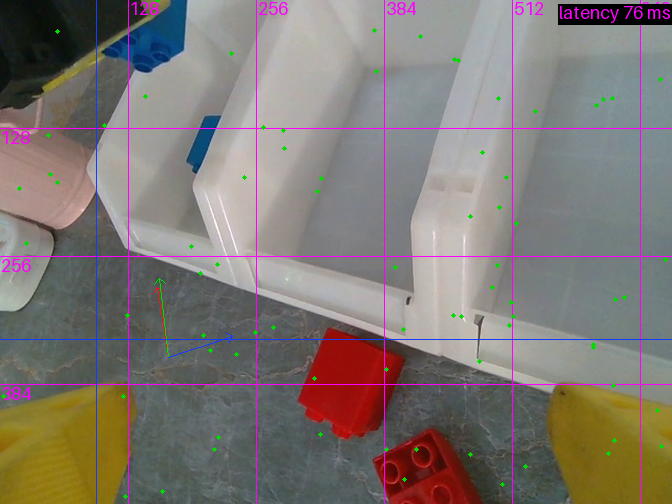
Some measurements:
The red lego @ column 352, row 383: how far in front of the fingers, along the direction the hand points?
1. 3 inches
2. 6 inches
1. 3 inches

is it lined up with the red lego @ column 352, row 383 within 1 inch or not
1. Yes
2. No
2. No

